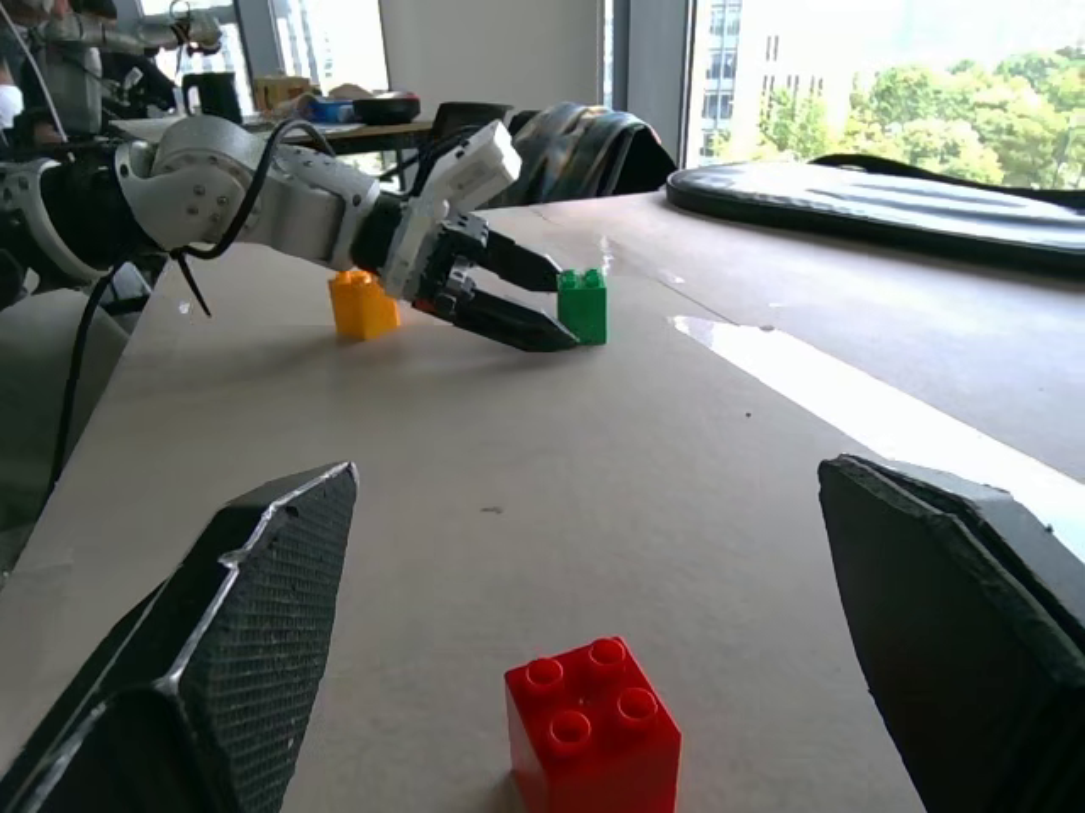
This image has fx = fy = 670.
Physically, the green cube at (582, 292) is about 4.2 centimeters in length.
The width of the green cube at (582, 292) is 2.9 centimeters.
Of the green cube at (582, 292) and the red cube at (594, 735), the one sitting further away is the green cube.
